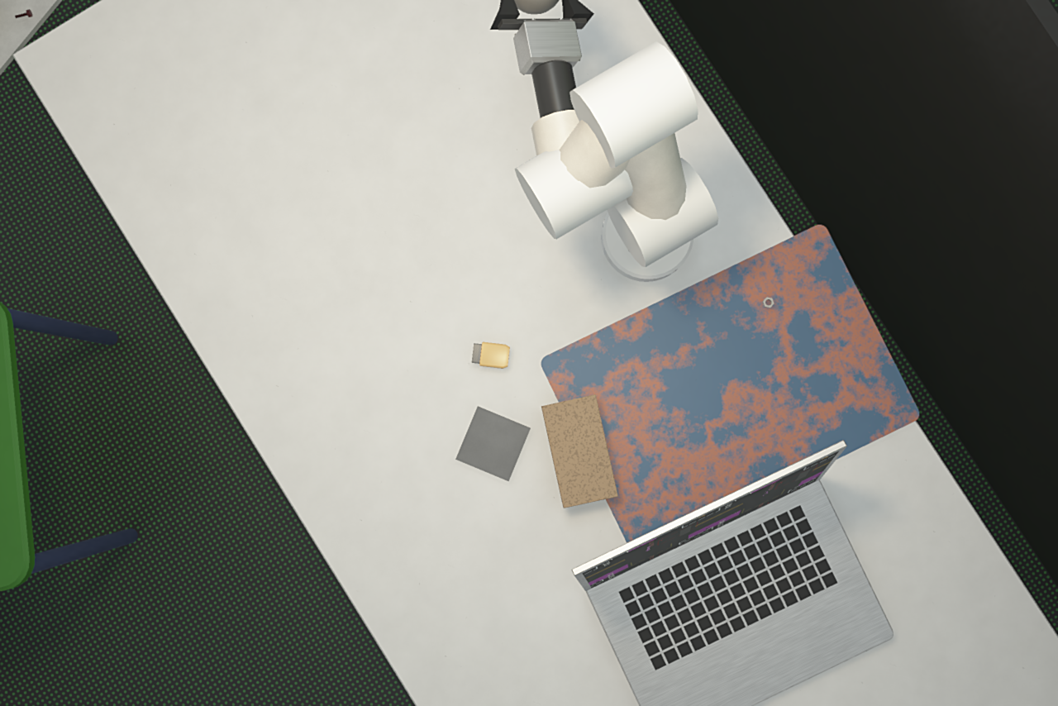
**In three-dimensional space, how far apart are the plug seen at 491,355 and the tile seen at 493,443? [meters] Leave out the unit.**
0.12

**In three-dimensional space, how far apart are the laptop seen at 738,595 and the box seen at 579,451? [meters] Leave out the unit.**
0.28

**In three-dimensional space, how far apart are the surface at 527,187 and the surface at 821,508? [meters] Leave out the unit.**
0.59

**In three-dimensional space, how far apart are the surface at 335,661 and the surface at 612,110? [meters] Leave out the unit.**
1.34

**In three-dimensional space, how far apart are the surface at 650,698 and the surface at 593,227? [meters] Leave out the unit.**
0.62

